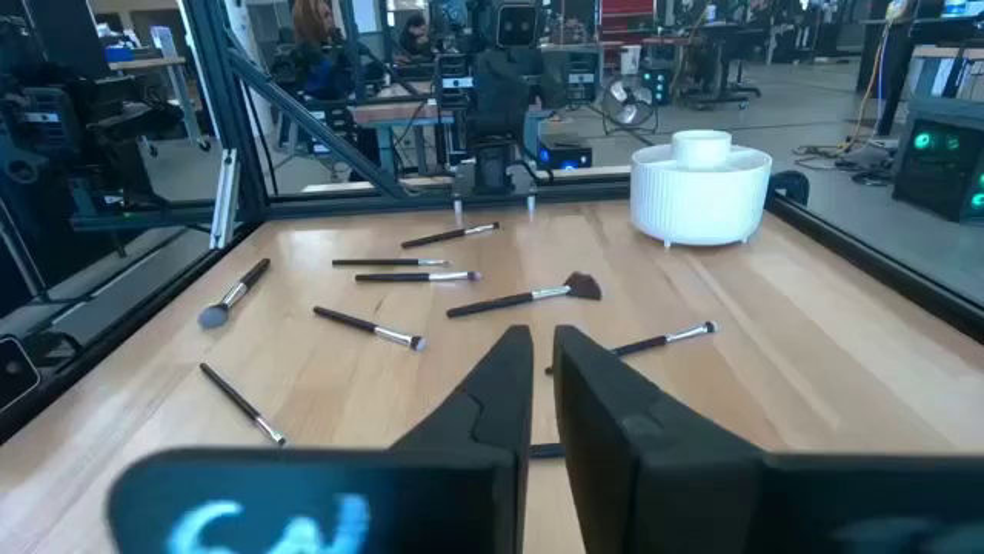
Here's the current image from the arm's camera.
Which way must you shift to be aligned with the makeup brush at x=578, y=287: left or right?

Right

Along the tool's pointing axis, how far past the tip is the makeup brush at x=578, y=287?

36.8 cm

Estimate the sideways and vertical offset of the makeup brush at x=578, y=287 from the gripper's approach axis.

Right 7.4 cm, down 12.7 cm

